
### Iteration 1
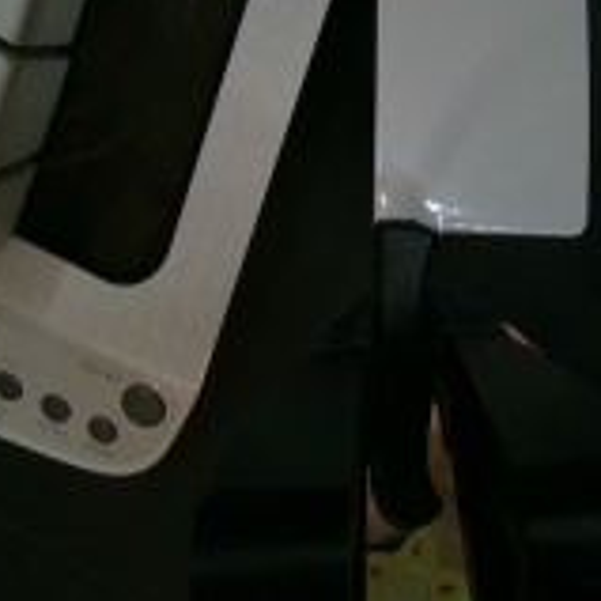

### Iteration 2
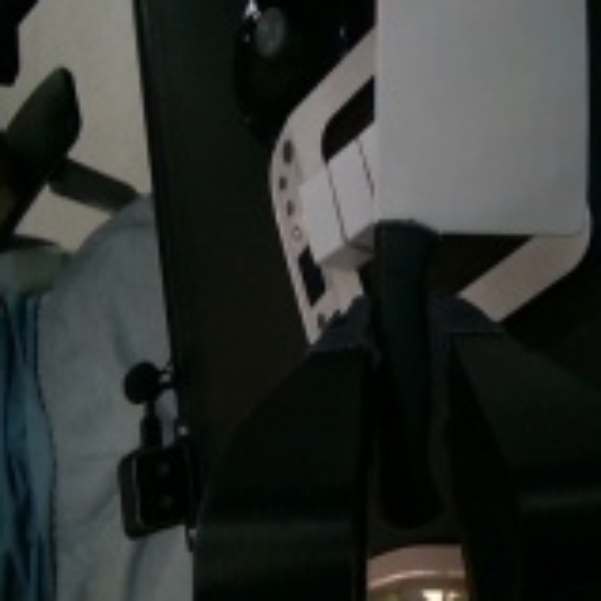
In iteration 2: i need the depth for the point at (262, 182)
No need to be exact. Close to 422mm.
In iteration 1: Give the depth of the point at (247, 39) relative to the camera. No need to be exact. The camera is 151mm from the point at (247, 39).
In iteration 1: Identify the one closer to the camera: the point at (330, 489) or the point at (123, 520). The point at (330, 489) is closer.
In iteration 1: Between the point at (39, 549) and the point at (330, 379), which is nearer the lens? The point at (330, 379) is closer to the camera.
